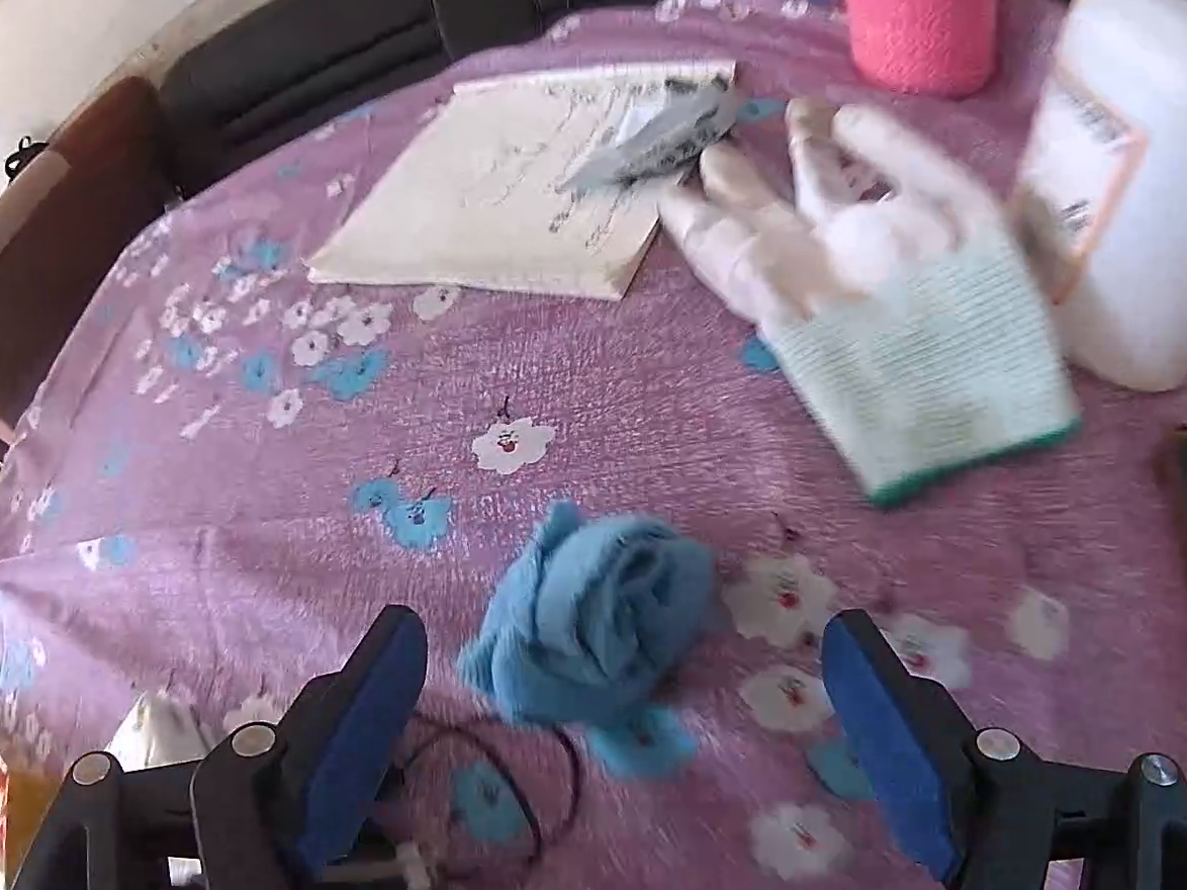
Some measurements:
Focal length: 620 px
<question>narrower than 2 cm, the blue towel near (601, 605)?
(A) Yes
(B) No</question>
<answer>B</answer>
